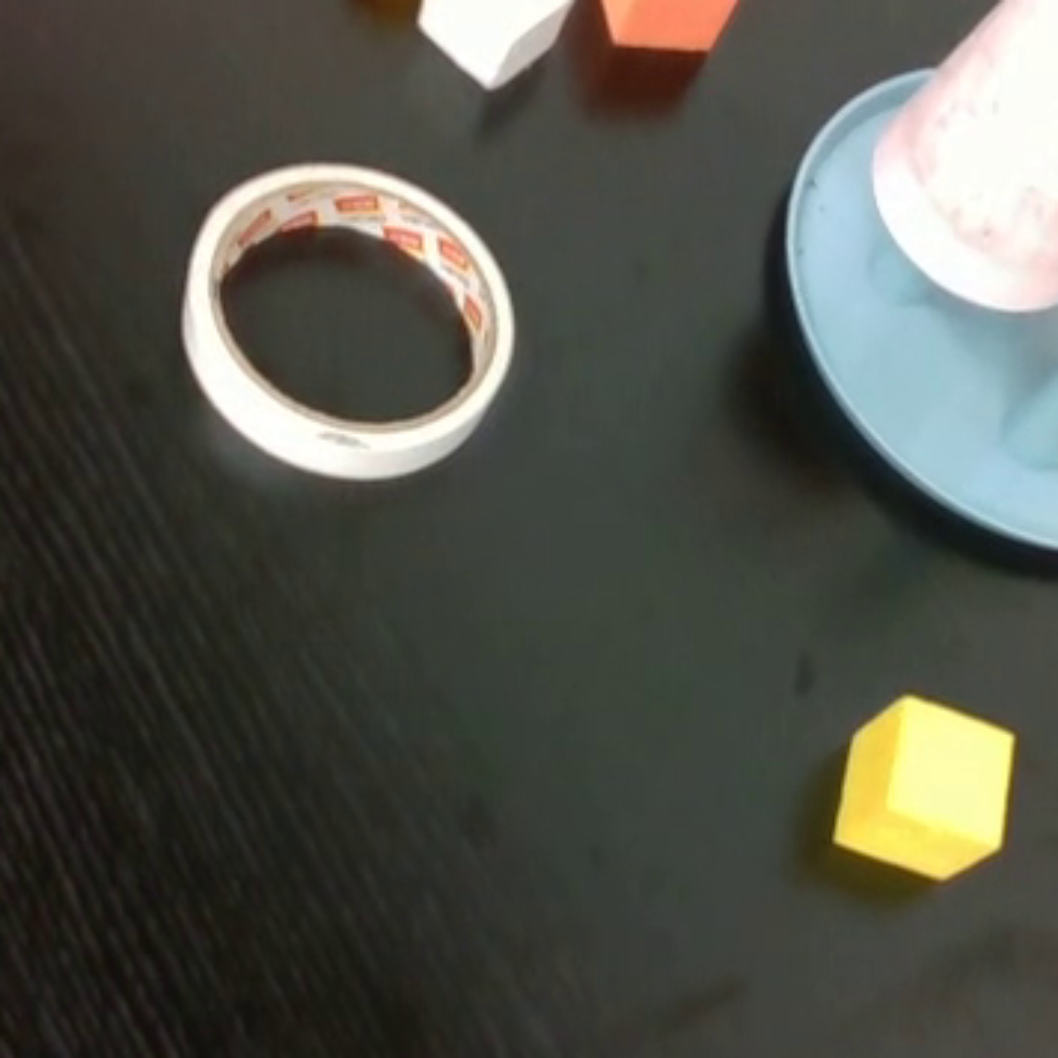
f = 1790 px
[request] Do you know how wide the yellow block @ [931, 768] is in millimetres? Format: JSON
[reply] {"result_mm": 45}
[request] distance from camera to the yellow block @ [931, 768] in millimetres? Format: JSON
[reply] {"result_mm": 476}
